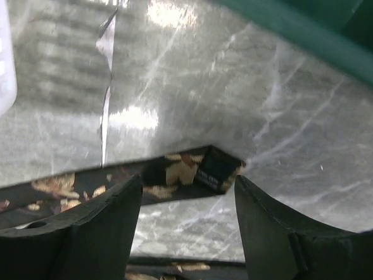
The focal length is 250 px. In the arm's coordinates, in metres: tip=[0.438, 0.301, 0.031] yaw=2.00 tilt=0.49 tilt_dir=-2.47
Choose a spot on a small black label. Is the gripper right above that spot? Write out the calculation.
Small black label: pixel (211, 170)
Going straight down, the gripper lands at: (188, 176)
Offset right in the picture ≈ 0.014 m
Offset up in the picture ≈ 0.005 m
Picture right, in the arm's axes = (cos(yaw), sin(yaw)) = (cos(2.00), sin(2.00)) = (-0.416, 0.909)
Picture up, in the arm's axes = (-sin(yaw), cos(yaw)) = (-0.909, -0.416)
Move = offset right × picture right + offset up × picture up = 0.014 × (-0.416, 0.909) + 0.005 × (-0.909, -0.416) = (-0.010, 0.011) m
Target = tip + move = (0.438, 0.301) + (-0.010, 0.011) = (0.428, 0.312) m
Length of the move = √((-0.010)² + 0.011²) = 0.015 m
Lined up (within 0.02 m)? 0.015 < 0.02, so yes
